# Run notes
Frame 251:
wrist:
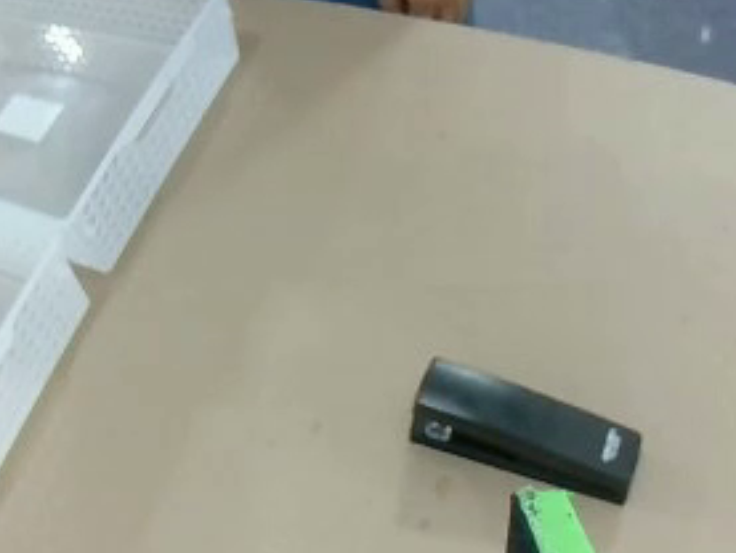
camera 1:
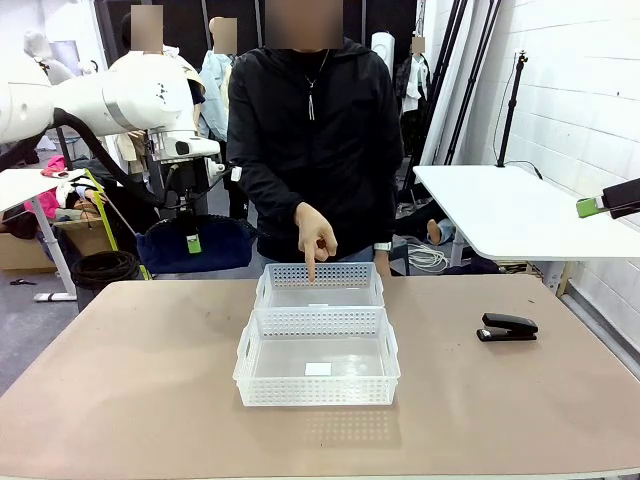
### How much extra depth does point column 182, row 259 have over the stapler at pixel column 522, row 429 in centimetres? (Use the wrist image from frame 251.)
~13.7 centimetres

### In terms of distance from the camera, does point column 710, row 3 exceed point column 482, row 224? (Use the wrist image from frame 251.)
yep

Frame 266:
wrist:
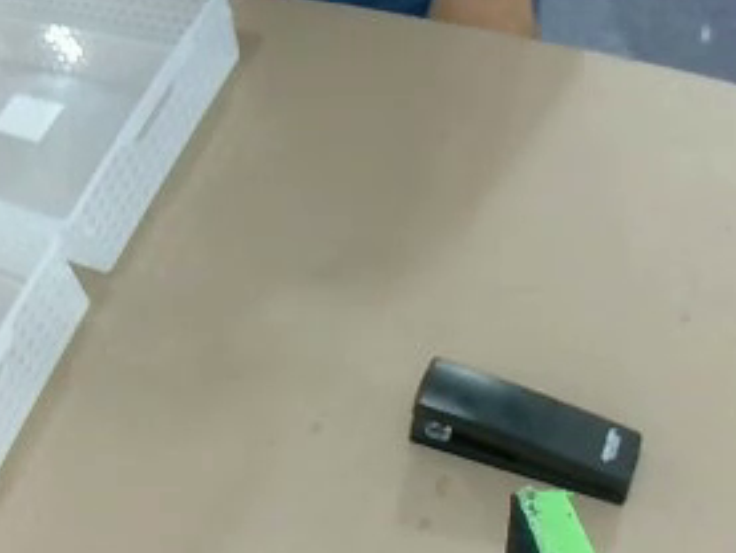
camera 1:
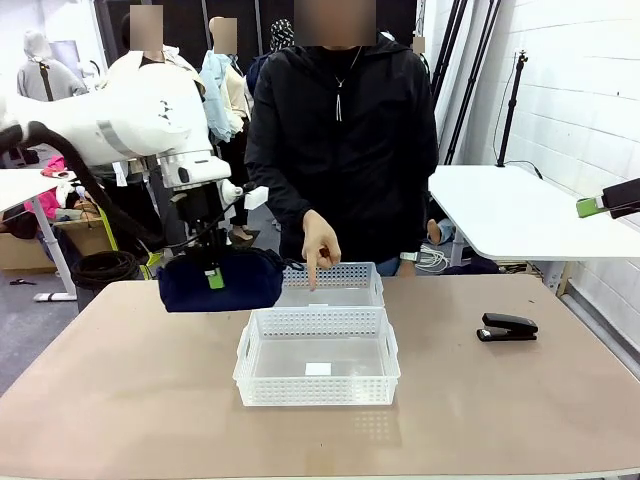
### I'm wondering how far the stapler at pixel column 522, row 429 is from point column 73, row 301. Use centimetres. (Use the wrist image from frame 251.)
~27.5 centimetres

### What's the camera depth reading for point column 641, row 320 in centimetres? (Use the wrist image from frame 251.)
~52.3 centimetres

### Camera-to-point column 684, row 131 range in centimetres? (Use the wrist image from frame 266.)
~58.1 centimetres

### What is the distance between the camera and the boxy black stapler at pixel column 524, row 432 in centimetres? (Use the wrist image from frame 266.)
~45.4 centimetres

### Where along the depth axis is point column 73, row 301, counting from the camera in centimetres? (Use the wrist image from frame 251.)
~55.7 centimetres

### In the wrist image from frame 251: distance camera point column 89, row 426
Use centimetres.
~54.3 centimetres

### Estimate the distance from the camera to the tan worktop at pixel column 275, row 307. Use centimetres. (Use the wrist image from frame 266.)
~56.3 centimetres

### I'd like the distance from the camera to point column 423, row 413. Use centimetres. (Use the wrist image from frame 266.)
~47.4 centimetres

